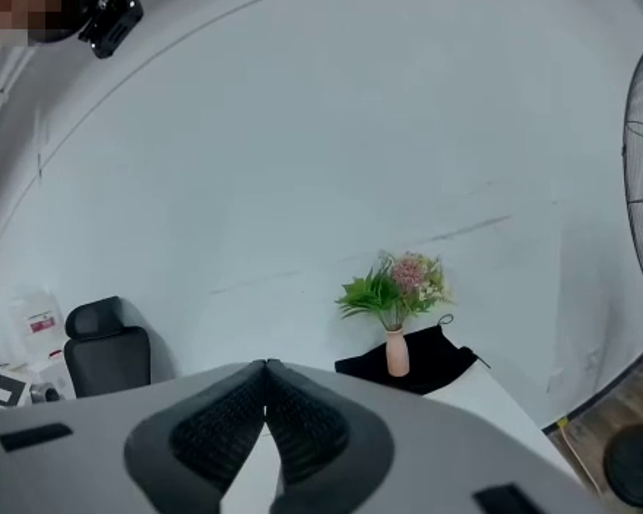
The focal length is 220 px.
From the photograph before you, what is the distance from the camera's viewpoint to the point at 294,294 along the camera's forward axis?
662mm

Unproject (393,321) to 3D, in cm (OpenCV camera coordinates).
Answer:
(18.4, 16.1, 54.9)

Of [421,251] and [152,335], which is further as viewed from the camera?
[152,335]

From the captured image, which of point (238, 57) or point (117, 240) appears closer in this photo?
point (238, 57)

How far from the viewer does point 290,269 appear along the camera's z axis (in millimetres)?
655

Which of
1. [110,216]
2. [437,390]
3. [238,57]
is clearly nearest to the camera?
[437,390]

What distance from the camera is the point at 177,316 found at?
2.267ft

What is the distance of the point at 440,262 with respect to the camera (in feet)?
2.071

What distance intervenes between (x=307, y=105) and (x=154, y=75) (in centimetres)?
71.5

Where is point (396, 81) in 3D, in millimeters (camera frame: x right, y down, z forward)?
(257, -533, 579)

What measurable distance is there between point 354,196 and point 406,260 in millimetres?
239

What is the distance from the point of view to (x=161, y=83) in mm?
597

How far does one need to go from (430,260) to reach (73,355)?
4.603 ft

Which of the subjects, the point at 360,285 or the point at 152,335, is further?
the point at 152,335

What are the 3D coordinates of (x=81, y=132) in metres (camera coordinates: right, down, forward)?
(-1.210, -0.673, 0.623)

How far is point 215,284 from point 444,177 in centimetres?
78.1

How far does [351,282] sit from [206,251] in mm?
472

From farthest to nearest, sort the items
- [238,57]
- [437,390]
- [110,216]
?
[110,216], [238,57], [437,390]

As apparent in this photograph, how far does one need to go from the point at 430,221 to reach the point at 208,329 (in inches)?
31.19

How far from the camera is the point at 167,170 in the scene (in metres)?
0.636

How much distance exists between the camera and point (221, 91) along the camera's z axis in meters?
0.600

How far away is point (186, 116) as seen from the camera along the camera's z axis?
0.613 meters

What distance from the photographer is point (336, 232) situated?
2.093 ft
